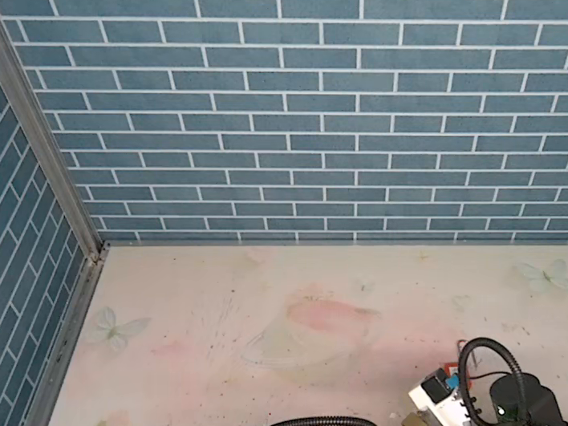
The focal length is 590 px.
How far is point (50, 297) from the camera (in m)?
1.116
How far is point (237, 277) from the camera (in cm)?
118.3
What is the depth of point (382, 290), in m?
1.160
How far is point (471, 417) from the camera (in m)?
0.722
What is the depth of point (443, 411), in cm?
71.8
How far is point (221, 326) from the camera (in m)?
1.108
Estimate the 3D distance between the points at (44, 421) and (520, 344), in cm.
83.9
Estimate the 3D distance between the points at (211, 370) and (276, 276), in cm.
25.0
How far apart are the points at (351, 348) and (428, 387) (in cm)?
37.4
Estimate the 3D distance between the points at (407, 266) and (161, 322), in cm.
49.4
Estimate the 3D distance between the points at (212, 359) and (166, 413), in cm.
12.6
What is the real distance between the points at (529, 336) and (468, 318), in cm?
11.7
